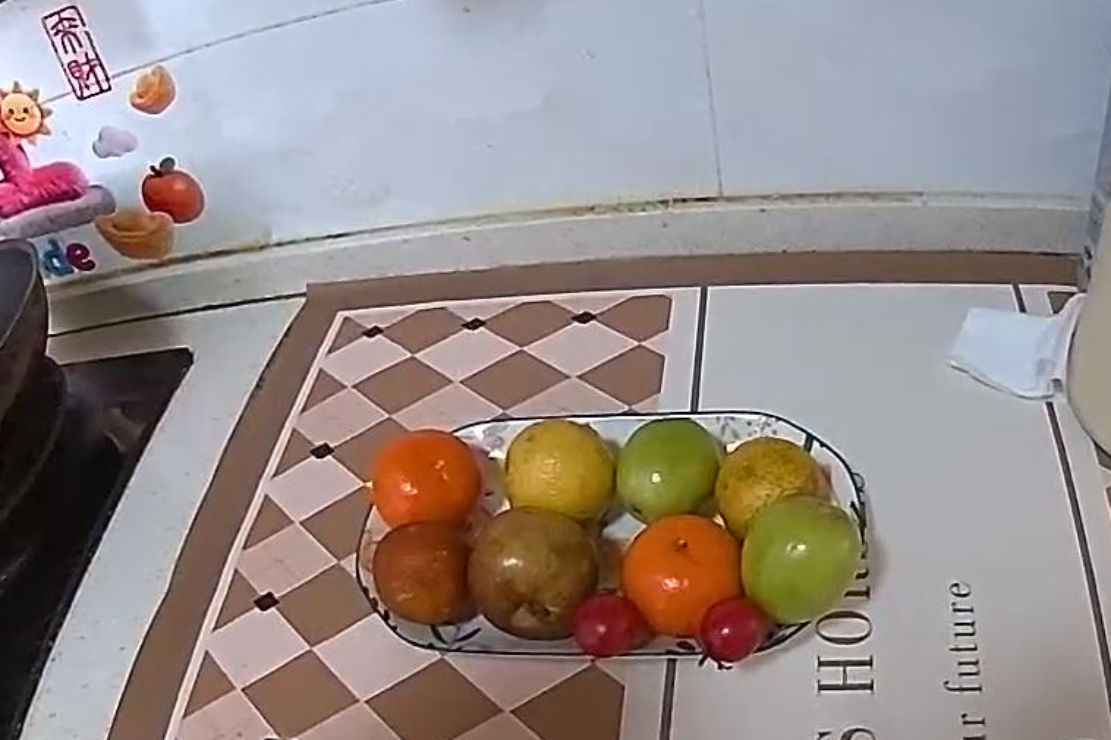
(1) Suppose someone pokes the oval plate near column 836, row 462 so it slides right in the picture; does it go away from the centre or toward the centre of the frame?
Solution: Away from the centre.
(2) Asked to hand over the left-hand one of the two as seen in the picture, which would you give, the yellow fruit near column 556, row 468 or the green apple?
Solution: The yellow fruit.
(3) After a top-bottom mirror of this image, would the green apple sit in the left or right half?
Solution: Right.
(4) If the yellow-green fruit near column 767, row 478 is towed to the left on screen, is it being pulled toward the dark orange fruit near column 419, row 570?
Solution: Yes.
